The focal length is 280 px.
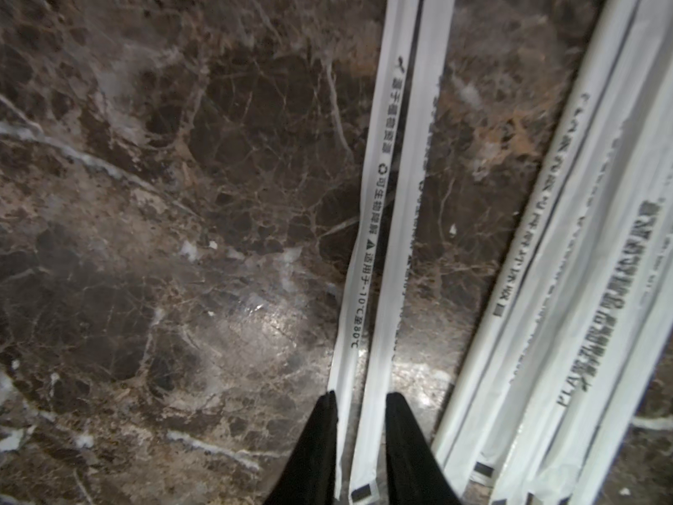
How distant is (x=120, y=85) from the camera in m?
0.12

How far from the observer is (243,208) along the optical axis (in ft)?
0.41

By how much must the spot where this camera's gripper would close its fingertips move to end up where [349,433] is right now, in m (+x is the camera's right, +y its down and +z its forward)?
(0.000, 0.033, 0.041)

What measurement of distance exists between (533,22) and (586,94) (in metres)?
0.03

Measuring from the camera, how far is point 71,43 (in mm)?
117

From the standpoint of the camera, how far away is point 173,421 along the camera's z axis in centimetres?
14.3

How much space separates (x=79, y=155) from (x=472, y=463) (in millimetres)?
214

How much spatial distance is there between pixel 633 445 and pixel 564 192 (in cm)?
12.6

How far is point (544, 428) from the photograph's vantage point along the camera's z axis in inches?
4.94

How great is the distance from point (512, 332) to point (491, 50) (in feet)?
0.36

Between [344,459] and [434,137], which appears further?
[344,459]

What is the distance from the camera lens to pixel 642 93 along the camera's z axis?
9.8 cm

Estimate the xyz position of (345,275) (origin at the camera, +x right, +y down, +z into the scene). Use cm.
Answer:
(0.5, 0.9, 12.6)

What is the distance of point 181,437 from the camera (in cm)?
14.4

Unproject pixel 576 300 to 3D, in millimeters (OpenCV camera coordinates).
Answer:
(103, 19, 114)

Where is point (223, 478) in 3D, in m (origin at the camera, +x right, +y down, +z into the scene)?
(-0.055, 0.104, 0.147)

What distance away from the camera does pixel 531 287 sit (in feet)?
0.38

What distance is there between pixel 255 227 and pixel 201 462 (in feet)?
0.37

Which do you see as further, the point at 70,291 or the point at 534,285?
the point at 70,291

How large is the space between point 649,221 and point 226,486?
0.729 feet

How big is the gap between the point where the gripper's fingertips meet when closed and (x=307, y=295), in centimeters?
4.8

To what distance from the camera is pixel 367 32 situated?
109 mm

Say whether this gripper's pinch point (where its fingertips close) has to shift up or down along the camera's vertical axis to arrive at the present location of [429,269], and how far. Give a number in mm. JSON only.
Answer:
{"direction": "up", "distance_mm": 41}

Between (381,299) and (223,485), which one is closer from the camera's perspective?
(381,299)

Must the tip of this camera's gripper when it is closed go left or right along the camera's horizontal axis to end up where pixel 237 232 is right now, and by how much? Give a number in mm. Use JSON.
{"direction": "left", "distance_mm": 49}
